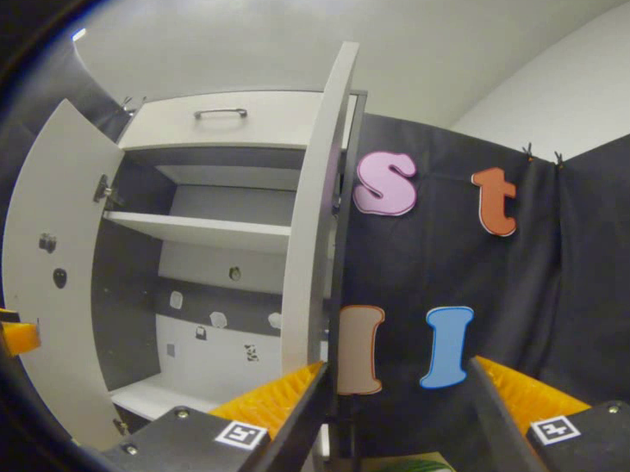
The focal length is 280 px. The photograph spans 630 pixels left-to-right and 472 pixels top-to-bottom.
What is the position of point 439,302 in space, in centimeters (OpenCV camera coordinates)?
(35.3, 22.3, 71.9)

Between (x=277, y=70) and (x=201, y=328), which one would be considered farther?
(x=277, y=70)

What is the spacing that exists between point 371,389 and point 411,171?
771mm

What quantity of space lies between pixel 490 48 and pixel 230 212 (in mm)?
1633

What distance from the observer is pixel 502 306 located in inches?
26.84

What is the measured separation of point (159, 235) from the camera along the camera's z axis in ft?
2.05

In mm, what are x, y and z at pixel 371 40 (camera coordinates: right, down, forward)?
(203, -1258, 1189)

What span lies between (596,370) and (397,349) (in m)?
0.63

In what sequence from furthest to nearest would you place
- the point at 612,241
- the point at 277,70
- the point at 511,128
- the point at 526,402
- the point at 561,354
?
the point at 277,70, the point at 511,128, the point at 561,354, the point at 612,241, the point at 526,402

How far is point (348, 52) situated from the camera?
19.7 centimetres

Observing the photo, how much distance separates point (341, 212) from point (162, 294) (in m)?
0.64

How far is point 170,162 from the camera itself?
0.53m

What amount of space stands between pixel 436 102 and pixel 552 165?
3.870ft

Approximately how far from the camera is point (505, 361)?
63.7 cm

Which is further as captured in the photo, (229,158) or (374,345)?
(374,345)

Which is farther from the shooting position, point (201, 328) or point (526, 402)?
point (201, 328)

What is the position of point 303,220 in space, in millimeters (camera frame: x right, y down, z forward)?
(-6, -10, 154)

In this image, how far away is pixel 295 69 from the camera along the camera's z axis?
1459mm

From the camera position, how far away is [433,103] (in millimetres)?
1637

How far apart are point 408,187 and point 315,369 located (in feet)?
2.44

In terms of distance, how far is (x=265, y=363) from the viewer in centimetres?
70.0

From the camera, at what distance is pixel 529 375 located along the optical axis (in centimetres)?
60.5

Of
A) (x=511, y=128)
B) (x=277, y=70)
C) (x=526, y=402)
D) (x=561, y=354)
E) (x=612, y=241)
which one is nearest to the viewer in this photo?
(x=526, y=402)
